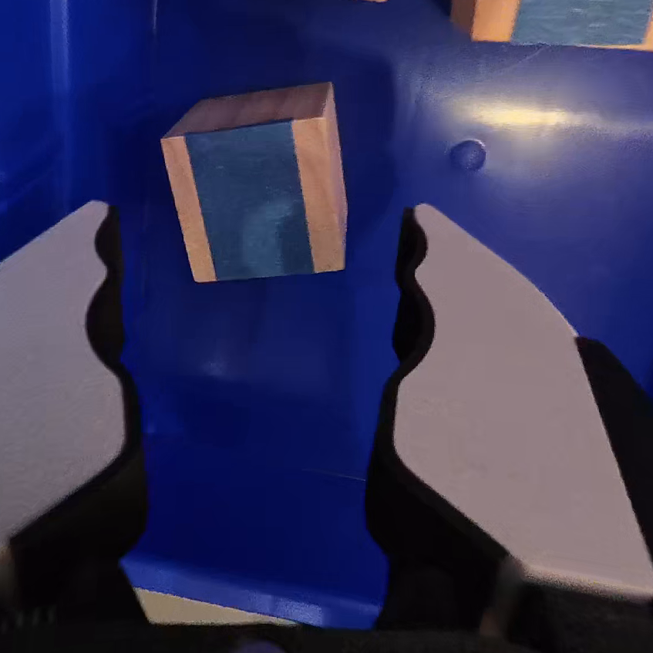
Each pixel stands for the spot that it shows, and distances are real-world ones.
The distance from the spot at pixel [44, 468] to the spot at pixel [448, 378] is 5.2 centimetres.
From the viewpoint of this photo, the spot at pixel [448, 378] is 8.7 centimetres away.
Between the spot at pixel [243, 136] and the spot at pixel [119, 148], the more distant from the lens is the spot at pixel [119, 148].
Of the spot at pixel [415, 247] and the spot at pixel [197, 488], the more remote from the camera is the spot at pixel [197, 488].
